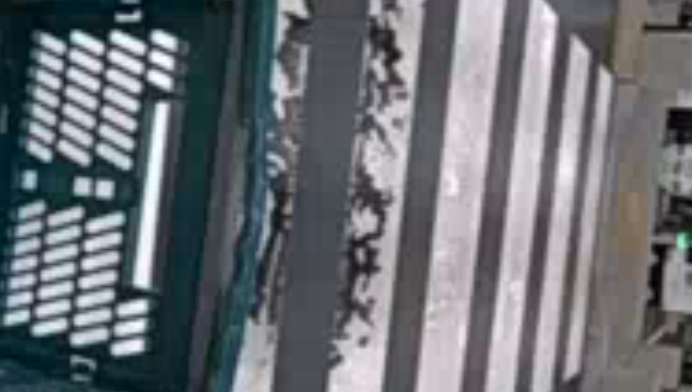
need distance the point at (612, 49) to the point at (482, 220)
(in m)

2.91 metres

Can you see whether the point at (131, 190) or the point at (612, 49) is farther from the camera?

the point at (612, 49)

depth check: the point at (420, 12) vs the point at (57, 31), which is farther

the point at (420, 12)

